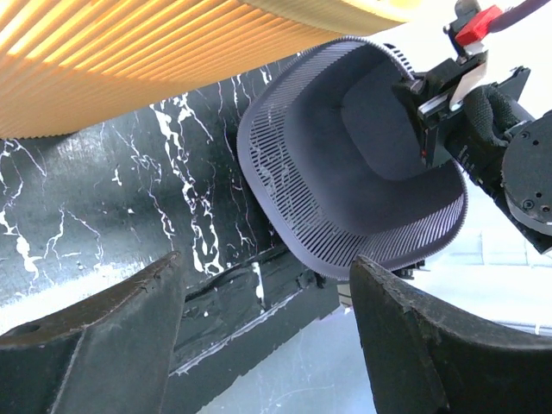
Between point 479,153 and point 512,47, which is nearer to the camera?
point 479,153

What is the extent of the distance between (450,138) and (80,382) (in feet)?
0.961

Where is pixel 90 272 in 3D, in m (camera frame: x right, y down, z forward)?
(-0.167, 0.058, 0.331)

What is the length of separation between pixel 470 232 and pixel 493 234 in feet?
0.092

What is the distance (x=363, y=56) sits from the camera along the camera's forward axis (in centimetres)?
41.3

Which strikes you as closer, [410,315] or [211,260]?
[410,315]

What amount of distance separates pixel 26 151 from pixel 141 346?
280 millimetres

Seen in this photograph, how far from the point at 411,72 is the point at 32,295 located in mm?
383

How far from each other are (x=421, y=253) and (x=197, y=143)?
28.6cm

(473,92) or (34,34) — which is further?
(473,92)

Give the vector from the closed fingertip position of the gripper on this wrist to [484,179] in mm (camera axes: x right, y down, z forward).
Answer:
(153, -39, 118)

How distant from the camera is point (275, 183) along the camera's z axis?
512 millimetres

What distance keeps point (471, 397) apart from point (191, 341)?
1.276 ft

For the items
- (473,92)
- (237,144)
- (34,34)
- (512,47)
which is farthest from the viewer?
(512,47)

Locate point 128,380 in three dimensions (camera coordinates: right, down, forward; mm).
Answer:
(-35, 41, 87)

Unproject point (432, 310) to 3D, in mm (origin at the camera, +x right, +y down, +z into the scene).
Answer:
(36, 24, 85)

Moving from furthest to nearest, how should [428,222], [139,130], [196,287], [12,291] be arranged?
[428,222] > [196,287] > [139,130] > [12,291]

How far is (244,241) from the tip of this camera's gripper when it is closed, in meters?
0.337

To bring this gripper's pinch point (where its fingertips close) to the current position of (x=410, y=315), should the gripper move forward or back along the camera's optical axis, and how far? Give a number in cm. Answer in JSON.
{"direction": "back", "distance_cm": 6.6}

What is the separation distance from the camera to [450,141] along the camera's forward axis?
11.41 inches

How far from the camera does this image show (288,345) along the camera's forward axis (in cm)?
52.8

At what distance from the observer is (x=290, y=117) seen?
50.8 cm

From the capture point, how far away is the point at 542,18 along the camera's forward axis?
63.8cm

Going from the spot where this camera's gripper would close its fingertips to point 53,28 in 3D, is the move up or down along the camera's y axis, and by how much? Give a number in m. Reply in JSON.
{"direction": "up", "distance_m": 0.083}

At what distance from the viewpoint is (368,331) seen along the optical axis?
11.6 cm

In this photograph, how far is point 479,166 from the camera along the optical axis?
0.269 meters

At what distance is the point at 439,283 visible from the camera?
86.6 centimetres
